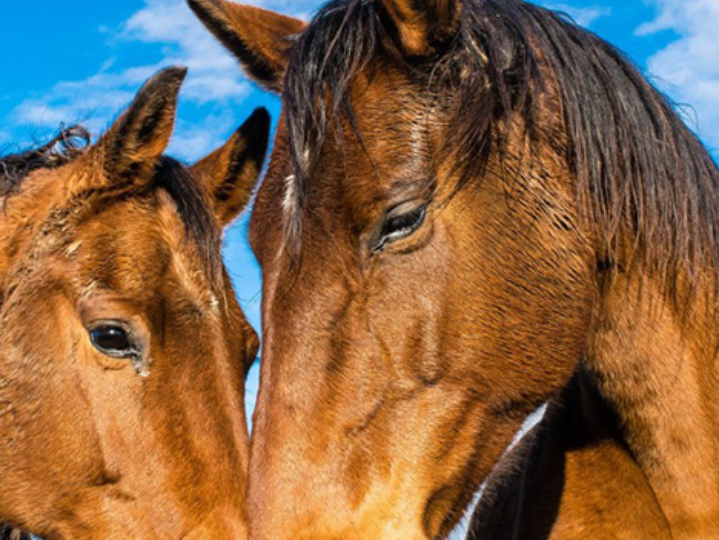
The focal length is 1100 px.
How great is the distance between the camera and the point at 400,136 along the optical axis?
2999 millimetres

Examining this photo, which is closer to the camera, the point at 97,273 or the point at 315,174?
the point at 315,174

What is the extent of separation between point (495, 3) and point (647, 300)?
1010mm

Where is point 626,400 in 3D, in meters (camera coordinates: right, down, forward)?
(0.82, 0.40, 3.42)

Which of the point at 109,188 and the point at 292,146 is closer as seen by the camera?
the point at 292,146

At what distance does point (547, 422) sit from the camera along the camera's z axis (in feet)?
13.2

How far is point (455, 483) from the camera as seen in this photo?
2.92m

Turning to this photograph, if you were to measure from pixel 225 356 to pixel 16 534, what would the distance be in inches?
43.6

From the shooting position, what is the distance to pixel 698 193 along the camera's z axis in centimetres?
346

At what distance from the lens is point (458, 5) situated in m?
3.11

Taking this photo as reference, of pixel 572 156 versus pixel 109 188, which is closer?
pixel 572 156

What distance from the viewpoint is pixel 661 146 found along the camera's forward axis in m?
3.43

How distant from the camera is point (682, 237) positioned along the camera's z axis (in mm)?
3374

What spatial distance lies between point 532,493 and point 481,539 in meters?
0.88

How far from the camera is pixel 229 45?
149 inches

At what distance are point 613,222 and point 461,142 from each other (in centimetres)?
56

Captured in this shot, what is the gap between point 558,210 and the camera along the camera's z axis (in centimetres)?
313

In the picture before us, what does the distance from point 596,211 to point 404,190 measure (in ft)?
2.07

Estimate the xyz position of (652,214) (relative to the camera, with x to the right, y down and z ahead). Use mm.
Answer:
(873, -165, 3337)

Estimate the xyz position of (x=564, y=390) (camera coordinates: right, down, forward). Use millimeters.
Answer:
(707, 414, 3830)

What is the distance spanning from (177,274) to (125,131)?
0.57m
